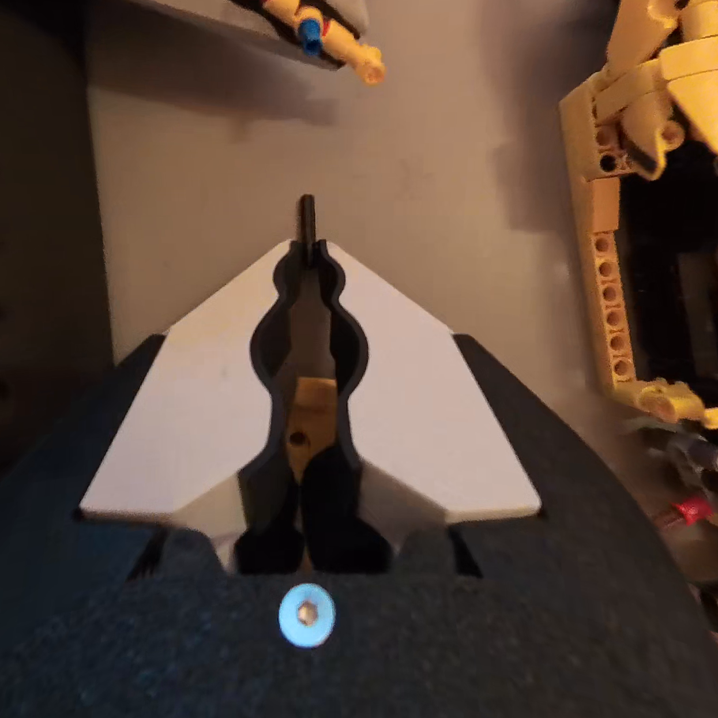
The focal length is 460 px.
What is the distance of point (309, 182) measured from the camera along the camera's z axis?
0.15m

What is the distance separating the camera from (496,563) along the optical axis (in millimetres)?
64

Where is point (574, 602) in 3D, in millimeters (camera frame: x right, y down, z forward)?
(24, 27, 61)

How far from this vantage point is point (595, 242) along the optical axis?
0.15 metres

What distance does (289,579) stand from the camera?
0.06m

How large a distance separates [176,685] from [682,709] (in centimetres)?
5.0

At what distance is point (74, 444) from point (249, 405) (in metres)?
0.03

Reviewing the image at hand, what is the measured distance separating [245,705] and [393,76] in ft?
0.54

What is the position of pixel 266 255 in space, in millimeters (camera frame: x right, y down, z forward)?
(-25, -28, 117)

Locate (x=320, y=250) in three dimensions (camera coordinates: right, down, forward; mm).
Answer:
(-11, -32, 127)

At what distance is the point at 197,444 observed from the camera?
0.07 metres

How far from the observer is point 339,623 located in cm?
5.4

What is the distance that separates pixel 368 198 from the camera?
0.494 ft

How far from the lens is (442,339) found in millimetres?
97

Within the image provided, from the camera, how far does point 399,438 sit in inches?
3.04

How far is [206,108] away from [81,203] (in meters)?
0.05

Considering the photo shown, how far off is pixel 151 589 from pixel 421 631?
3.0cm

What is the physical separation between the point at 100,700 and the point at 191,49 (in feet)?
0.55
